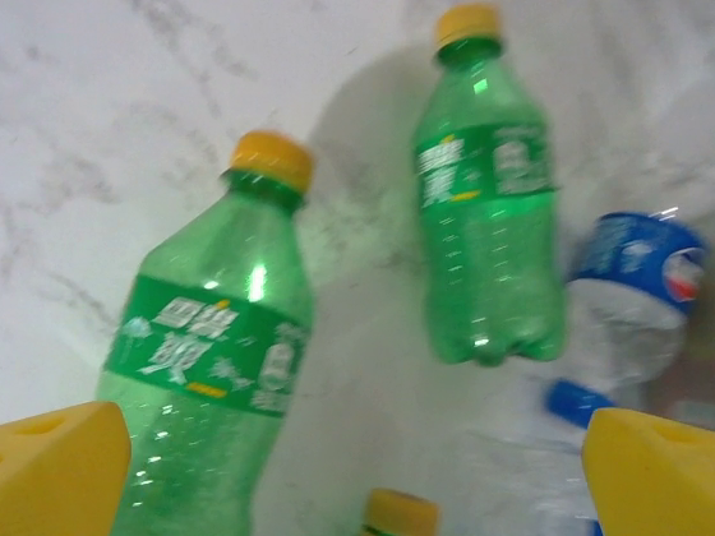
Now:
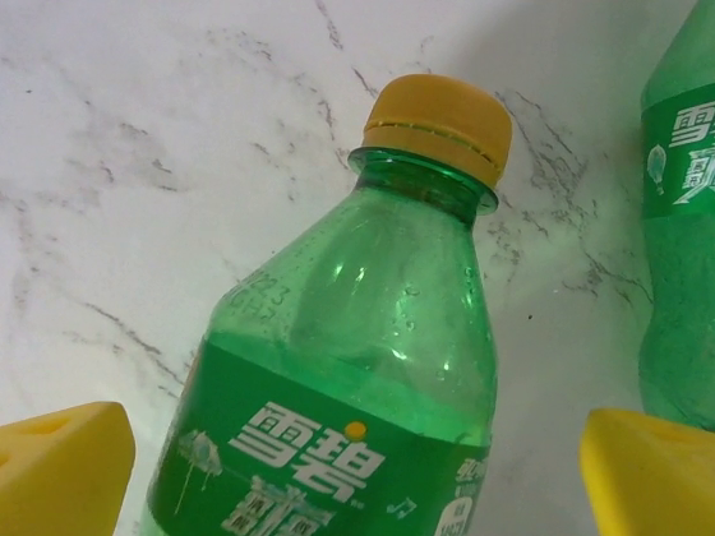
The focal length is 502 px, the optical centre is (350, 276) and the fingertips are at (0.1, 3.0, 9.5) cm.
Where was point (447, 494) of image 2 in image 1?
[273, 338]
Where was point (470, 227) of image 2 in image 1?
[290, 215]
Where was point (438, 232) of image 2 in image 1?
[272, 216]
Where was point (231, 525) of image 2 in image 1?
[155, 358]
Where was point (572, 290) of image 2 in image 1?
[381, 267]
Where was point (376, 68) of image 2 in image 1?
[241, 128]
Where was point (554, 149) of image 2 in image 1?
[362, 179]
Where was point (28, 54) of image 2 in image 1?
[14, 116]
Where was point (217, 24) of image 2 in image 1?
[138, 101]
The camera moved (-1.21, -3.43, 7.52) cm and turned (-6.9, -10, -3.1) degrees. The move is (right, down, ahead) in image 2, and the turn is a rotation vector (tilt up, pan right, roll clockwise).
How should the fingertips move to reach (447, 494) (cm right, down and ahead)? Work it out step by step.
Match in image 1: (273, 338)
Lens distortion: small
Without the rotation = (273, 338) rotated by (6.9, 10, 3.1) degrees = (360, 275)
Parallax in y = 275 - 494 = -219 px
Pixels from centre = 275 - 276 = -1 px
Depth = (focal length · move down - pixels from centre · move ahead) / parallax = (502 · (-3.43) - (-1) · 7.52) / (-219) = (-1721.86 - (-7.52)) / (-219) = -1714.34 / (-219) = 7.8 cm
Right of the camera = (x - centre x) · depth / focal length = (447 - 350) · 7.8 / 502 = 1.5 cm
Down from the camera = (y - centre y) · depth / focal length = (494 - 276) · 7.8 / 502 = 3.4 cm
From the fingertips = (right, down, depth) - fingertips = (1.5, 3.4, 7.8) - (0.1, 3.0, 9.5) = (1.4, 0.4, -1.7) cm
Between the fingers? yes
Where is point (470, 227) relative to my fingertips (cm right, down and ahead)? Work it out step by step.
Match in image 1: (290, 215)
Lens distortion: small
Without the rotation = (290, 215) rotated by (6.9, 10, 3.1) degrees = (383, 152)
Parallax in x = 383 - 470 = -87 px
Pixels from centre = 383 - 350 = 33 px
Depth = (focal length · move right - pixels from centre · move ahead) / parallax = (502 · (-1.21) - 33 · 7.52) / (-87) = (-607.42 - 248.16) / (-87) = -855.58 / (-87) = 9.8 cm
Right of the camera = (x - centre x) · depth / focal length = (470 - 350) · 9.8 / 502 = 2.3 cm
Down from the camera = (y - centre y) · depth / focal length = (227 - 276) · 9.8 / 502 = -1.0 cm
From the fingertips = (right, down, depth) - fingertips = (2.3, -1.0, 9.8) - (0.1, 3.0, 9.5) = (2.2, -4.0, 0.3) cm
Between the fingers? no
